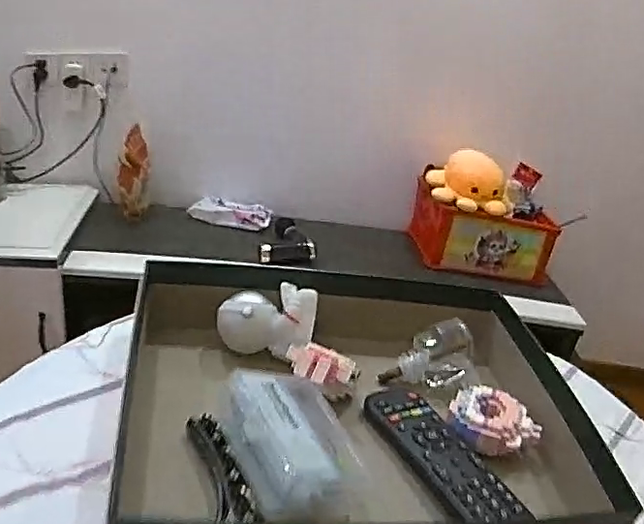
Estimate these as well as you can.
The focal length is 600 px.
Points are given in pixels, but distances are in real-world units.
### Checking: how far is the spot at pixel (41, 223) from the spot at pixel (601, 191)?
148.7 centimetres.

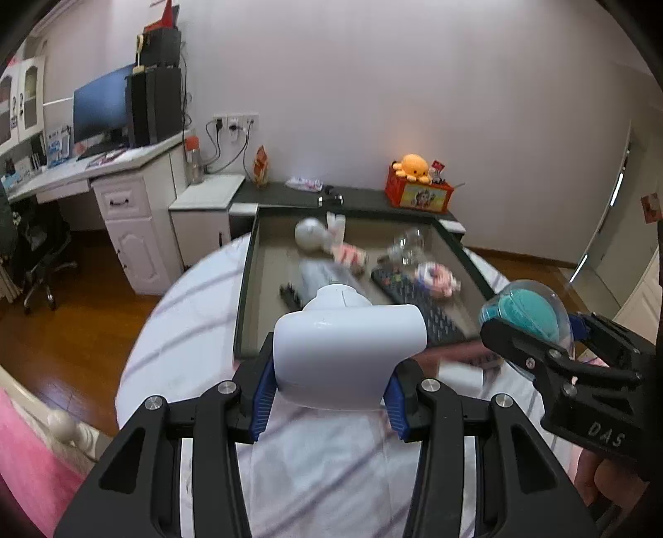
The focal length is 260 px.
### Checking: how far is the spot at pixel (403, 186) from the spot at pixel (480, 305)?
104.9 centimetres.

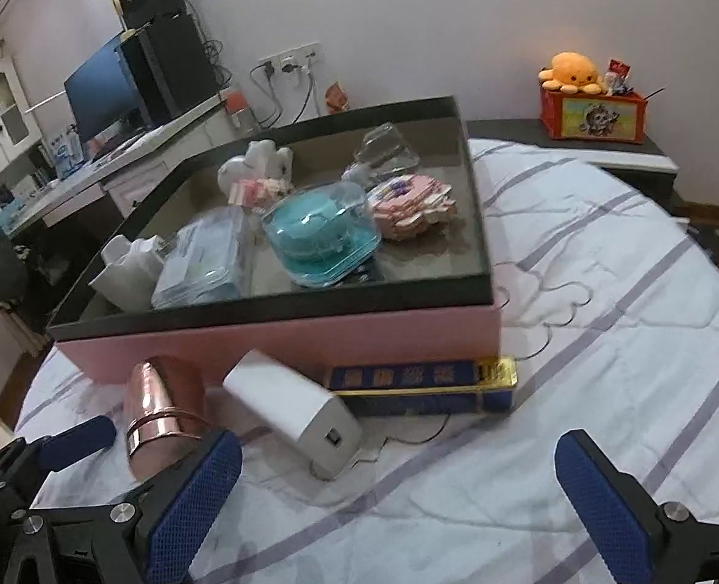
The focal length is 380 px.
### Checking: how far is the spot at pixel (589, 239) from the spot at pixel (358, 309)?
15.5 centimetres.

